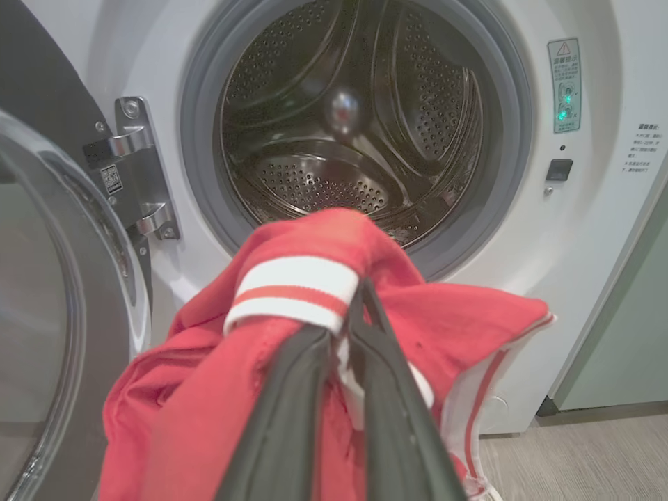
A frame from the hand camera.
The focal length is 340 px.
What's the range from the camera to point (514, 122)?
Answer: 30.6 centimeters
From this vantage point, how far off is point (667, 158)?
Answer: 31.4 centimeters
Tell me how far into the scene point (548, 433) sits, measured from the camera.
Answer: 60.4 centimeters
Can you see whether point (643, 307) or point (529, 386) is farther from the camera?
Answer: Point (529, 386)
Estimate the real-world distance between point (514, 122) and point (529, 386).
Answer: 39.7 centimeters
